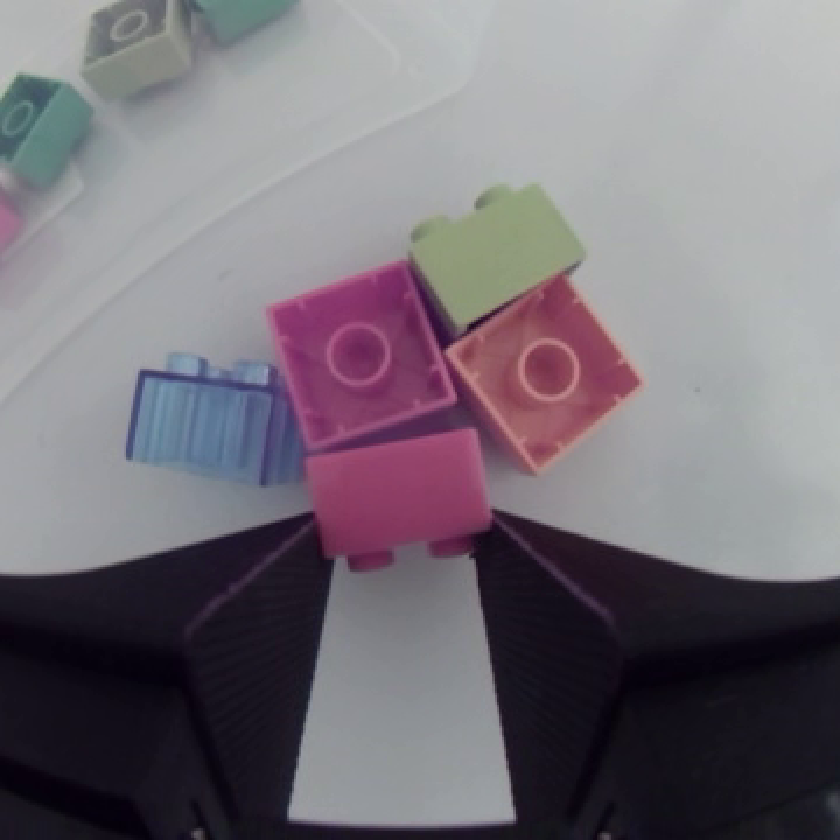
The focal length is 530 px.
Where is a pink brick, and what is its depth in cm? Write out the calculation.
Pixel: (395, 493)
Edges: (315, 515), (483, 487)
Span in the image = √((483 - 315)² + (515 - 487)²) = 170 px
Physical span ≈ 2.9 cm
Distance = focal length × physical span / span in the image = 530 × 2.9 / 170 = 9.0 cm
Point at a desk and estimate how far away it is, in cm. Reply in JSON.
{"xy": [799, 281], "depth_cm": 12.9}
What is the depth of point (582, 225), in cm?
13.3
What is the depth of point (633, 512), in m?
0.122
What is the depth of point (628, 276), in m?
0.131
